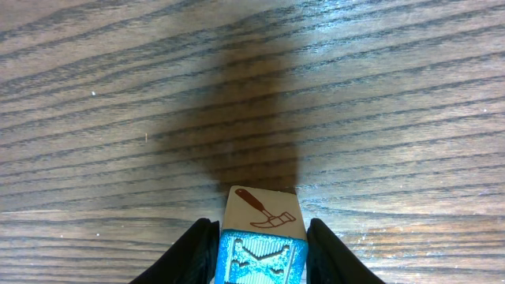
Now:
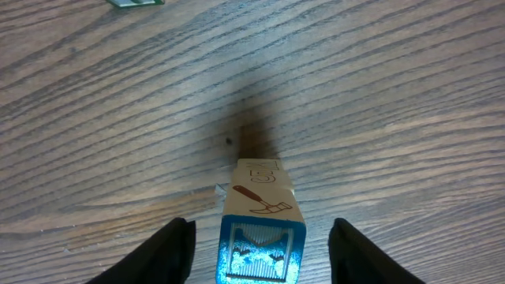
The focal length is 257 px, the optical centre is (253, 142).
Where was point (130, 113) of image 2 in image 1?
[473, 74]
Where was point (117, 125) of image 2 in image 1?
[439, 90]
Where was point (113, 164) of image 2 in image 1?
[397, 153]
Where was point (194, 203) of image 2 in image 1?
[491, 234]
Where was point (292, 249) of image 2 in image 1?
moved
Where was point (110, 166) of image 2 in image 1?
[392, 155]
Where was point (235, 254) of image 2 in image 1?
moved
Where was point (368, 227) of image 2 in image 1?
out of view
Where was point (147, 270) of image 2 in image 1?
on the gripper
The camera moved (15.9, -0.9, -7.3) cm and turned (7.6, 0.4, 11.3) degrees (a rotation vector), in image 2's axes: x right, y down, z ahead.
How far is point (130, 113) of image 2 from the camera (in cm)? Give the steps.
Match in image 1: (473, 74)
Lens distortion: small
Corrected for the turn = (473, 74) rotated by (-7.6, -0.4, -11.3) degrees = (449, 70)
Shift in x = 449 - 130 = 319 px
Pixels from centre = 449 - 253 = 196 px
Depth = (focal length * move right - pixels from centre * move ahead) / shift = (257 * 15.9 - 196 * (-7.3)) / 319 = (4086.3 - (-1430.8)) / 319 = 5517.1 / 319 = 17.3 cm
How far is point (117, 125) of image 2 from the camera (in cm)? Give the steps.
Match in image 1: (439, 90)
Lens distortion: small
Corrected for the turn = (439, 90) rotated by (-7.6, -0.4, -11.3) degrees = (421, 91)
Shift in x = 421 - 117 = 304 px
Pixels from centre = 421 - 253 = 168 px
Depth = (focal length * move right - pixels from centre * move ahead) / shift = (257 * 15.9 - 168 * (-7.3)) / 304 = (4086.3 - (-1226.4)) / 304 = 5312.7 / 304 = 17.5 cm
